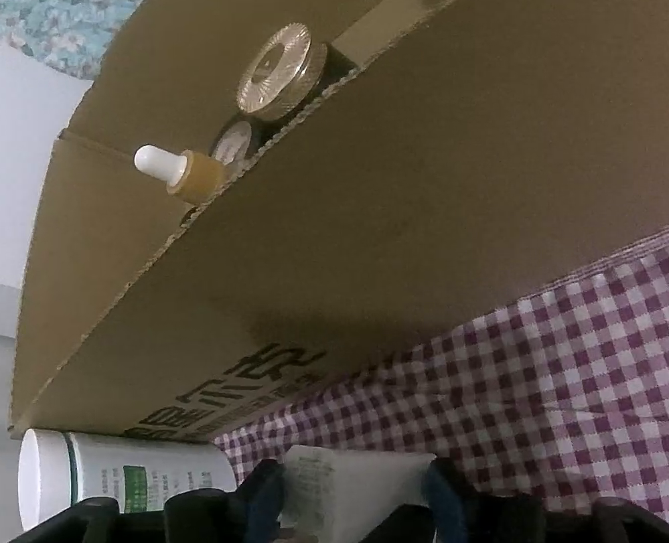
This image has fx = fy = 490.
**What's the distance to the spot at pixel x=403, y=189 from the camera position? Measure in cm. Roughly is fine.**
The depth is 10cm.

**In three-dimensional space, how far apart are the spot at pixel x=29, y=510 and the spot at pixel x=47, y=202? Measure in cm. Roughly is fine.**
The distance is about 18cm.

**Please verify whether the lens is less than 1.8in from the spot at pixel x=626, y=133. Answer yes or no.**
No

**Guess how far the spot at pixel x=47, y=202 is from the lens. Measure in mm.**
Roughly 263mm.

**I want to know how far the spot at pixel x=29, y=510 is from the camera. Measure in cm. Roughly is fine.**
That's 16cm.

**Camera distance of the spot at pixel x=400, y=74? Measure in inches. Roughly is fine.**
Somewhere near 3in.

